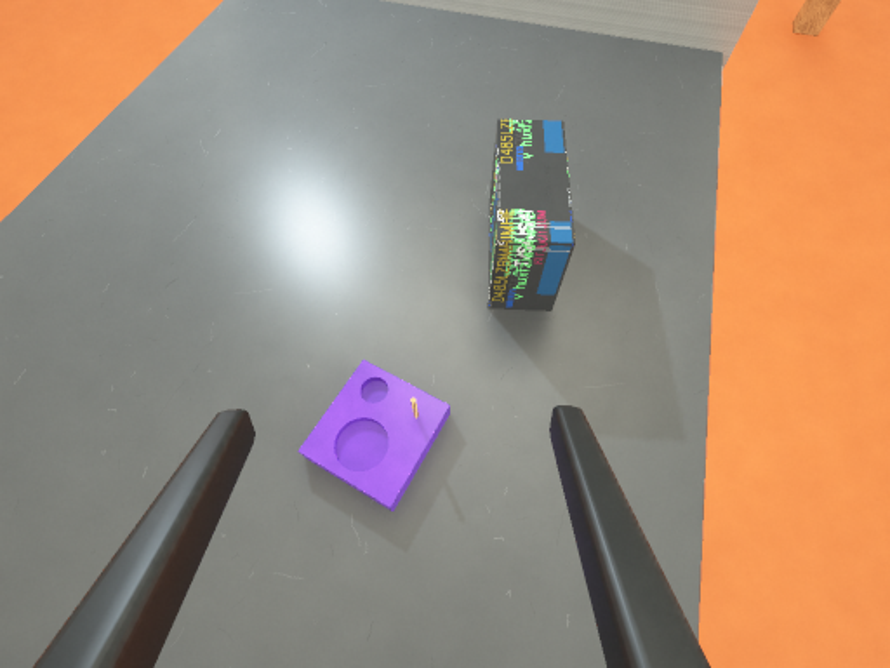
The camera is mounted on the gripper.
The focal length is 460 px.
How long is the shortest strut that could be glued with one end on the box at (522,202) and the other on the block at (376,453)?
0.109 meters.
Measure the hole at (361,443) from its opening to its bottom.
0.007 meters.
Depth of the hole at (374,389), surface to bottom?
0.008 meters.
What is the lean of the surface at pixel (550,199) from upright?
90 deg.
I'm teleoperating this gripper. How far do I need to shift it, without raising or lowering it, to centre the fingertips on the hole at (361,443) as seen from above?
0.094 meters.
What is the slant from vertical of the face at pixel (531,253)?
0 deg.
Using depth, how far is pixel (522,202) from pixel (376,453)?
0.233 meters.
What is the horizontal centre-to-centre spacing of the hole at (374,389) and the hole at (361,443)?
0.046 meters.
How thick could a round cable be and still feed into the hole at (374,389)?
0.023 meters.
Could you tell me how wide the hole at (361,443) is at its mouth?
0.043 meters.
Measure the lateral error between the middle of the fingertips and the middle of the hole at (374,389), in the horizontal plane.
0.128 meters.
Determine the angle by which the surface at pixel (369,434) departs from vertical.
89 deg.
